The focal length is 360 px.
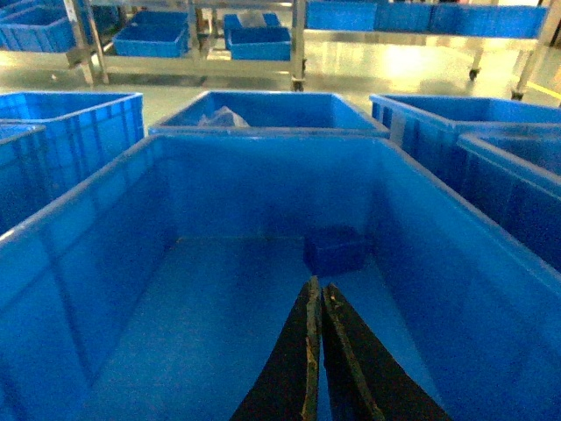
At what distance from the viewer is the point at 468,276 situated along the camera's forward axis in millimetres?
253

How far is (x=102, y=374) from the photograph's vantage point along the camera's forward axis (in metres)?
0.312

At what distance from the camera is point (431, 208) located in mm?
315

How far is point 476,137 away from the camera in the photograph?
49.2 cm

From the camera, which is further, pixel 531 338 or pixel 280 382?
pixel 531 338

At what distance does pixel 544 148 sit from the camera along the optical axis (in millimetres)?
507

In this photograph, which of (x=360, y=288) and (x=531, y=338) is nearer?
(x=531, y=338)

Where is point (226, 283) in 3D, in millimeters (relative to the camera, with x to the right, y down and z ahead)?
(-77, 83, 440)

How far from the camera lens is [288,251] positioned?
0.503 metres

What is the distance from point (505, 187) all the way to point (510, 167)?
2.5 cm

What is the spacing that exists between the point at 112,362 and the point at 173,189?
24.6cm

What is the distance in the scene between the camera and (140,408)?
0.289 m

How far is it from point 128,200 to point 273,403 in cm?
35.2

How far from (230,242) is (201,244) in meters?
0.043

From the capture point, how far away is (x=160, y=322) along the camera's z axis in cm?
37.7

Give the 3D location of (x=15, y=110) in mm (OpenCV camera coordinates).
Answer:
(-673, -262, 863)

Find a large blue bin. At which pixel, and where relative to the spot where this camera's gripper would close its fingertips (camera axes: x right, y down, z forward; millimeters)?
[105, 201], offset (-174, -37, 217)

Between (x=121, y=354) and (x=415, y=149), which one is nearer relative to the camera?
(x=121, y=354)
